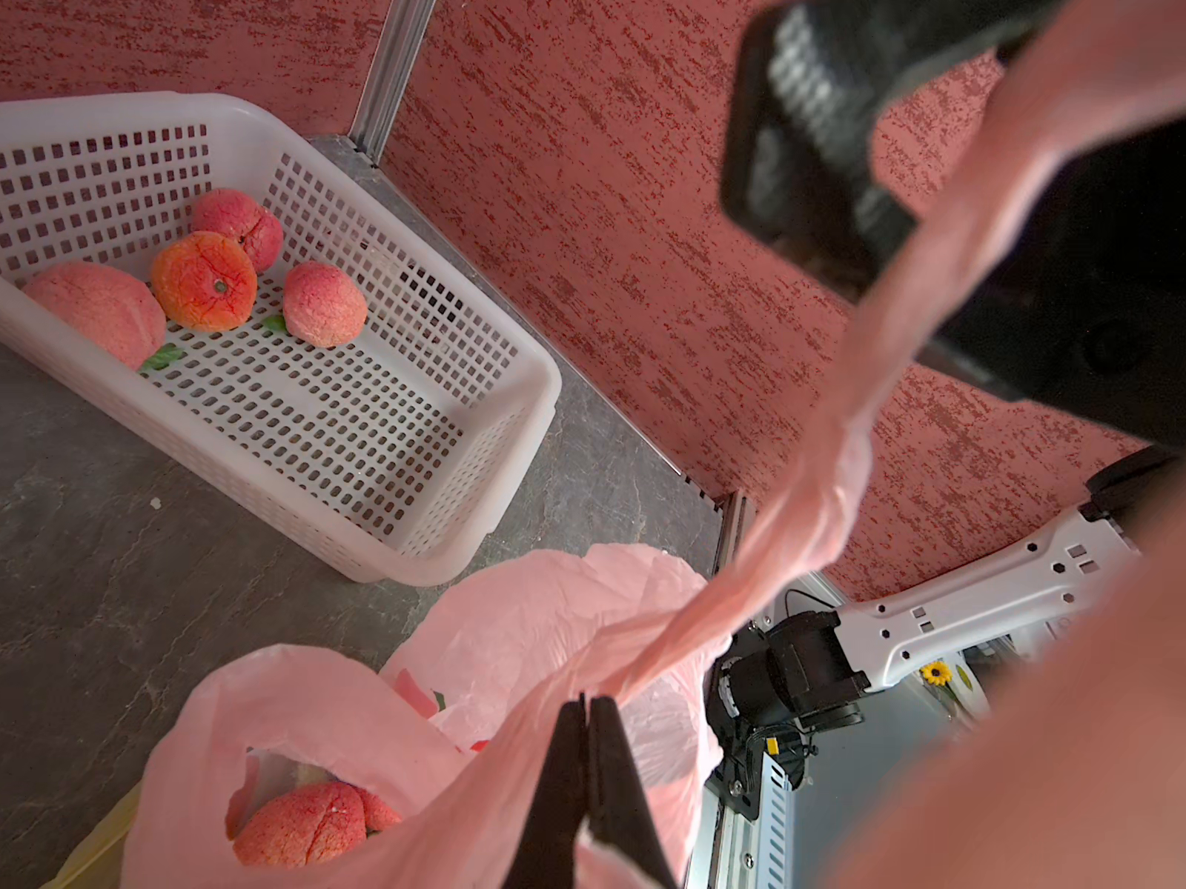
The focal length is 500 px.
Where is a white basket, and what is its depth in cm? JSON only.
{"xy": [373, 442], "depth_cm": 42.8}
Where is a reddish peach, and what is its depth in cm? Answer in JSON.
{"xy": [96, 298], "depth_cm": 29.1}
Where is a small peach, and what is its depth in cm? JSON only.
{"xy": [204, 279], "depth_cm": 35.2}
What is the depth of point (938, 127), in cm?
50.5
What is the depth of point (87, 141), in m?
0.320
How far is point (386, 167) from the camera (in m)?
0.739
